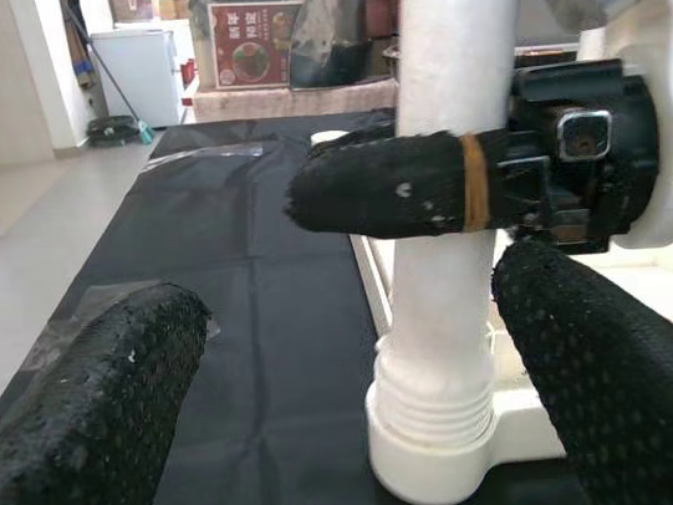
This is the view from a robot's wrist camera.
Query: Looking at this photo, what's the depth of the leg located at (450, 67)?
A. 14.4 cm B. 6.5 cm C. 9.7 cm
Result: A
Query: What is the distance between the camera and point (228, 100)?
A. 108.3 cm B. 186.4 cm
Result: A
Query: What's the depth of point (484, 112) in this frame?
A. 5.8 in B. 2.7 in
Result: A
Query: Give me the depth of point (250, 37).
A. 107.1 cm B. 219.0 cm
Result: A
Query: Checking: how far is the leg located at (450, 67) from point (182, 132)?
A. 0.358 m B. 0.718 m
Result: B
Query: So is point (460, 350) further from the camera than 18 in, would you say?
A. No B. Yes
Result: A
